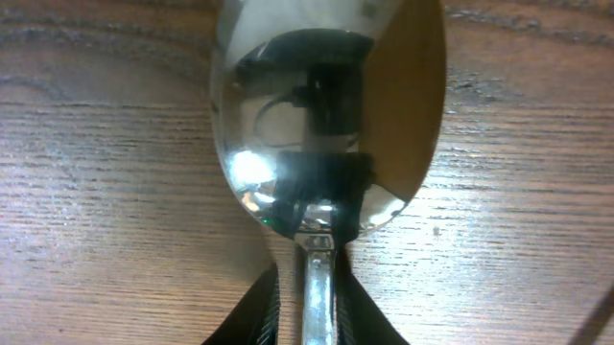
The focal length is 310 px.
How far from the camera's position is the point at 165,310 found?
10.8 cm

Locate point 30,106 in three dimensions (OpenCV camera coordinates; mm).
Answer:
(-65, -15, 73)

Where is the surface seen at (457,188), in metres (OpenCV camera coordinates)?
(0.038, 0.004, 0.077)

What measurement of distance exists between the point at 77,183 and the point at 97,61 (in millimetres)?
36

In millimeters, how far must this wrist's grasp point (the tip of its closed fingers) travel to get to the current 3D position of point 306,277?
3

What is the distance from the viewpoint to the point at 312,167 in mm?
69

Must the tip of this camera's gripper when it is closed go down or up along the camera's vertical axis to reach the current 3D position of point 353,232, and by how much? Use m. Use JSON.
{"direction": "up", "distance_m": 0.020}

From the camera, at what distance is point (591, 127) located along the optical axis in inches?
2.66

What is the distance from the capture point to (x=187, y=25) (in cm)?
6.3

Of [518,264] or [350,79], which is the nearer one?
[350,79]

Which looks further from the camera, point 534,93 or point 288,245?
point 288,245

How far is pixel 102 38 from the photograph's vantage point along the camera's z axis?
0.07 metres

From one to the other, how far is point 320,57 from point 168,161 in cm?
4.6

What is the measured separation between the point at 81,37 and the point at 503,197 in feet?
0.34

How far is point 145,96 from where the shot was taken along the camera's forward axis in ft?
0.23

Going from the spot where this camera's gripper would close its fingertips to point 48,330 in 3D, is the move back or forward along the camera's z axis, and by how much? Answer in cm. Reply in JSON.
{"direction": "forward", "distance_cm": 2.3}

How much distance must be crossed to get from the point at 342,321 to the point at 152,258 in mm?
60

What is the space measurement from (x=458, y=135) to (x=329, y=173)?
31 mm

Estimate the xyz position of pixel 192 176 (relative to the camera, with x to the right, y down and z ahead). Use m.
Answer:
(-0.029, 0.001, 0.080)

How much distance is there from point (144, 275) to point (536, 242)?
0.383 feet

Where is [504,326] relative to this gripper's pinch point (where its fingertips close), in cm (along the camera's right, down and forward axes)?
(6.6, 1.6, 0.6)

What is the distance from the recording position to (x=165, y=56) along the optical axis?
0.07 meters

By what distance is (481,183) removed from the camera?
7.6 centimetres

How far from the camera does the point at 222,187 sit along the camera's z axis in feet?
0.27
